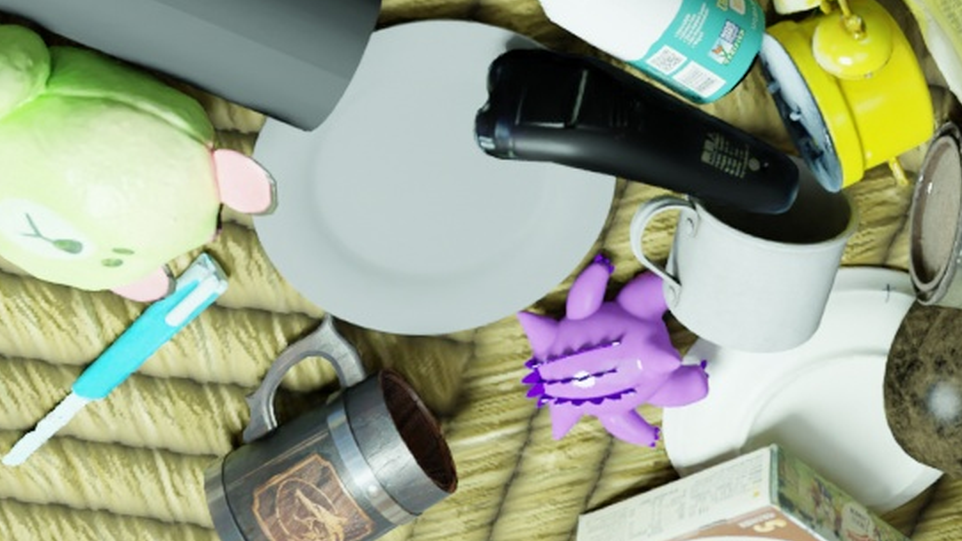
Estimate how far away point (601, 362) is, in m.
0.807
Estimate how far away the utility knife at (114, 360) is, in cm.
83.0
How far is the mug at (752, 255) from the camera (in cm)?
78.7
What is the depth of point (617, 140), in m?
0.720
